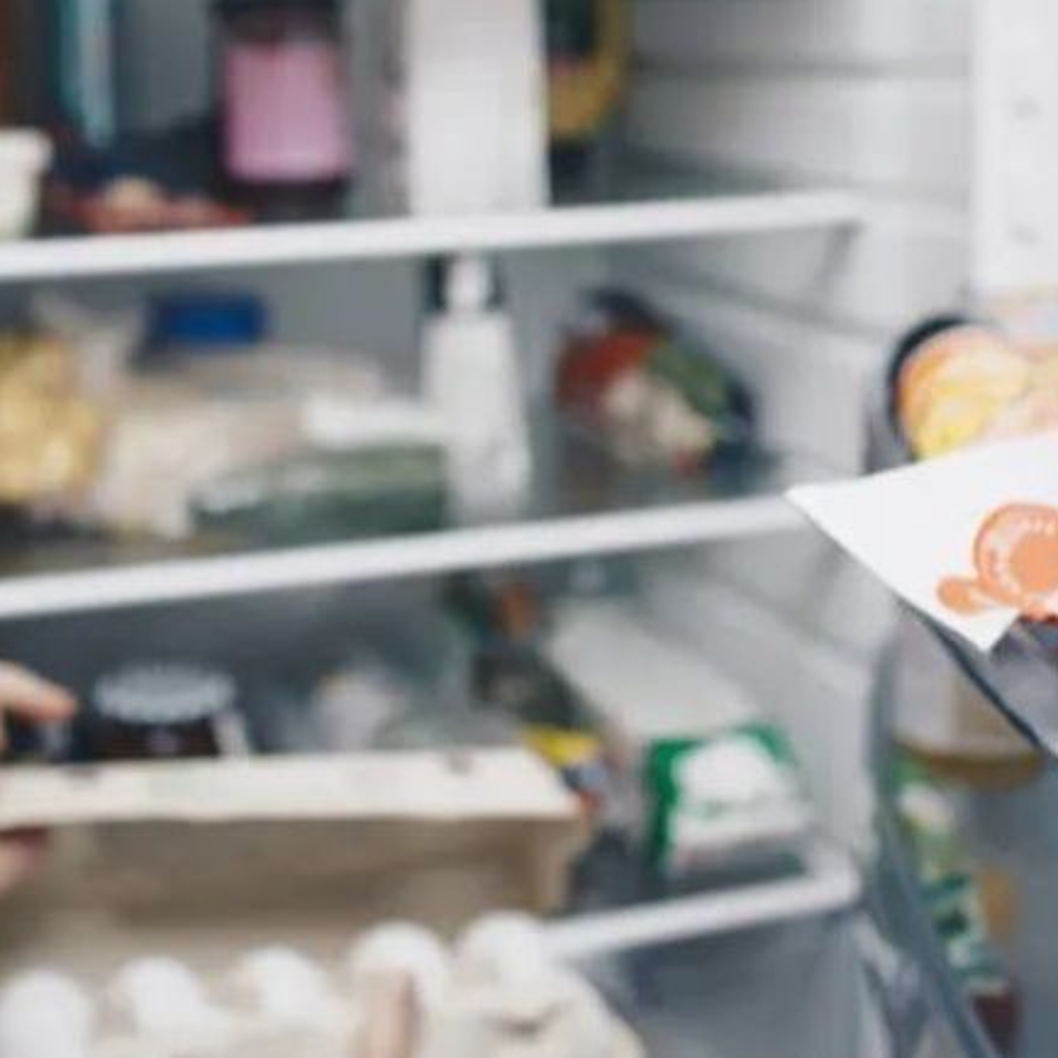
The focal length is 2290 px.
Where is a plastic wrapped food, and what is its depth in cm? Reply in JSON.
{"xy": [652, 388], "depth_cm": 142.2}
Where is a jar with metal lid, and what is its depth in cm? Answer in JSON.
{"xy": [284, 101], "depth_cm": 132.3}
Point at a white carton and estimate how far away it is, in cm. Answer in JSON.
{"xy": [461, 47], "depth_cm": 131.2}
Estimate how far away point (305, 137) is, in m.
1.327
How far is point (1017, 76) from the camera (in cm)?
102.0
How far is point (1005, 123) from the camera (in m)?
1.027
